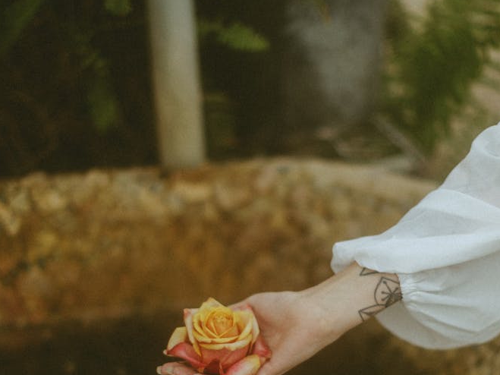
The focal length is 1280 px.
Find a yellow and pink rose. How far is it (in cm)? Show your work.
Location: (221, 341)
Edge pixels: (174, 330), (270, 353)
Size in the image = √((270 − 174)² + (353 − 330)²) = 99 px
Real size ≈ 8.8 cm
Distance = focal length × real size ÷ size in the image = 1280 × 8.8 ÷ 99 = 113.8 cm
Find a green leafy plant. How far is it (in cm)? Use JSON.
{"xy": [445, 45], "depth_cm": 182.7}
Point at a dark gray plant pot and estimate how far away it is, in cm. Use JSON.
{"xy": [310, 36], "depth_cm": 179.0}
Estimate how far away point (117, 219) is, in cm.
144.2
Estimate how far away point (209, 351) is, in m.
1.14
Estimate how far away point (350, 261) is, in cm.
113.3
